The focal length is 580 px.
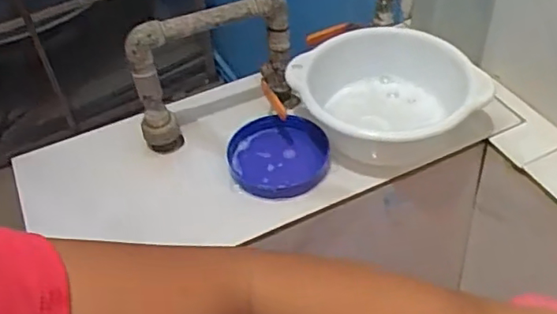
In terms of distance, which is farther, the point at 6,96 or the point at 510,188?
the point at 6,96

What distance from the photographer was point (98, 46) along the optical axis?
1.773 m

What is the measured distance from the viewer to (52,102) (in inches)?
74.78

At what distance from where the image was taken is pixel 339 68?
2.459 feet

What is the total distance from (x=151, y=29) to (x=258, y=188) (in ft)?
0.688

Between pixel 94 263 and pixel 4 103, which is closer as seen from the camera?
pixel 94 263

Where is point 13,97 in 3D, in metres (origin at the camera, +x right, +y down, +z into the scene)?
(-0.873, -0.196, 1.901)

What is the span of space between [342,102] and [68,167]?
1.209ft

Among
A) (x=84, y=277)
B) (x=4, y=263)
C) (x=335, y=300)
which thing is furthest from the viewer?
(x=335, y=300)

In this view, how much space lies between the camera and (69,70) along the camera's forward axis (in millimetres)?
1828

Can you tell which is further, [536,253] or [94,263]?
[536,253]

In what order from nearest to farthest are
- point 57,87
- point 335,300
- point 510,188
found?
1. point 335,300
2. point 510,188
3. point 57,87

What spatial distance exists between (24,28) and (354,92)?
4.253 ft

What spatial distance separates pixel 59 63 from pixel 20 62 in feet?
0.412

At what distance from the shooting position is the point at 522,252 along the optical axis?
2.492ft

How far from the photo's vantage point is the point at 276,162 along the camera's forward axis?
0.697m

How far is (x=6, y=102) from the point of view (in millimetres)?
1914

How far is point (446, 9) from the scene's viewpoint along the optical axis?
0.747m

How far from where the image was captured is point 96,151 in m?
0.743

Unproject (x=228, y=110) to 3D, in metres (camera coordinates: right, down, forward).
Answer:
(-0.067, -0.062, 0.771)

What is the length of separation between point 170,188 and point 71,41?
3.887 feet

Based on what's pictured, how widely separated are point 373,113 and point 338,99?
5.0cm

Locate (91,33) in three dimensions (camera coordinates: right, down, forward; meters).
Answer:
(-0.566, -0.373, 1.742)
